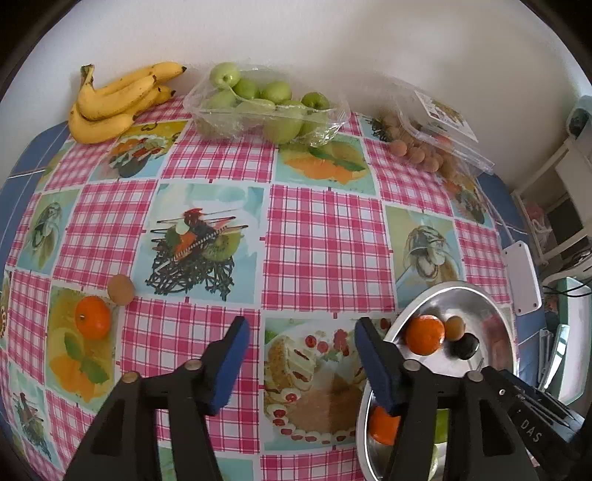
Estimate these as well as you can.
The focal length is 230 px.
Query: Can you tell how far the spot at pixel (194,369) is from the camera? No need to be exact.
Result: roughly 7 centimetres
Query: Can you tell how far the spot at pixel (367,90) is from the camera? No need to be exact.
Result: roughly 28 centimetres
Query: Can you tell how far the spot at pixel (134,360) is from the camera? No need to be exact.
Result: roughly 14 centimetres
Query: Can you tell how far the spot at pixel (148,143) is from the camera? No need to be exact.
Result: roughly 22 centimetres
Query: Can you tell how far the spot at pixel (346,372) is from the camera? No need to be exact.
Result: roughly 17 centimetres
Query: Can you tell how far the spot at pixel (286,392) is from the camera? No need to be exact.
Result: roughly 16 centimetres
